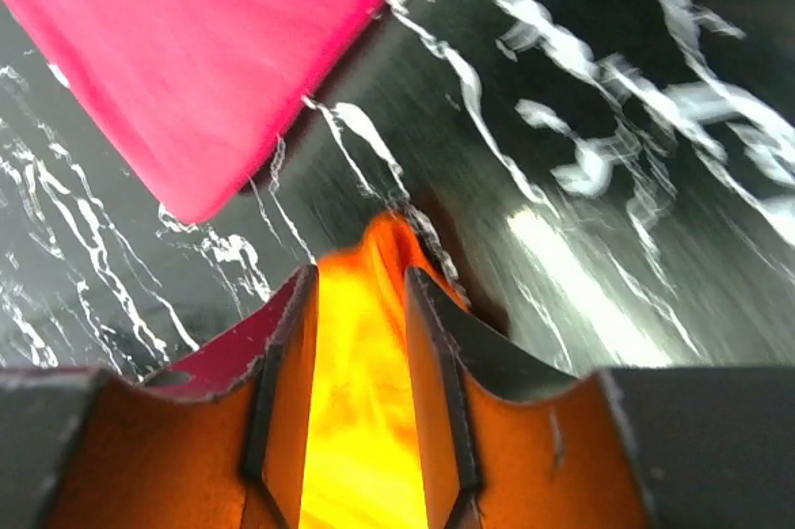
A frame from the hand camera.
<question>Estimate the distance between the fingertips and the orange cloth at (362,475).</question>
<answer>12.9 cm</answer>
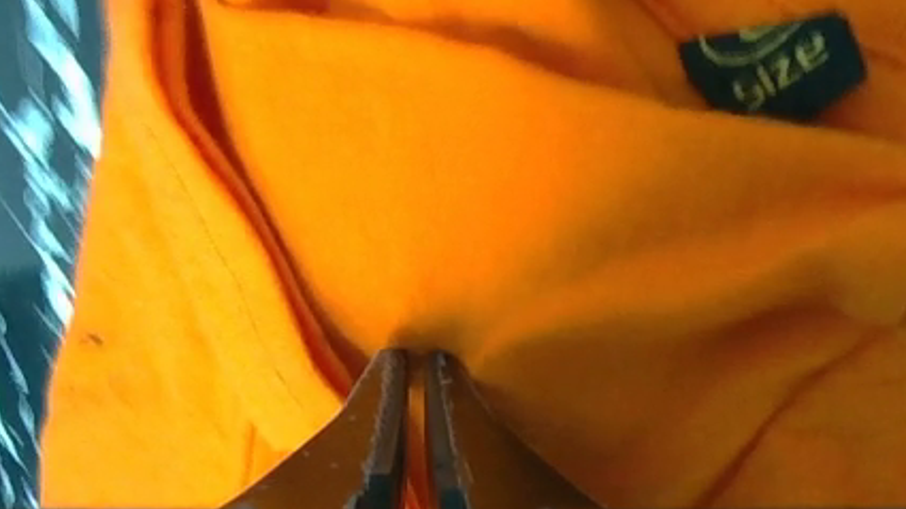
<question>Estimate the distance between the fingertips and the small dark tag.</question>
<answer>8.0 cm</answer>
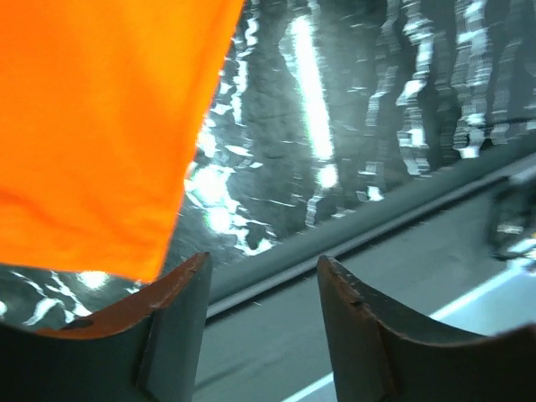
<question>Estimate the distance between the fingertips and the orange cloth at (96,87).</question>
<answer>12.9 cm</answer>
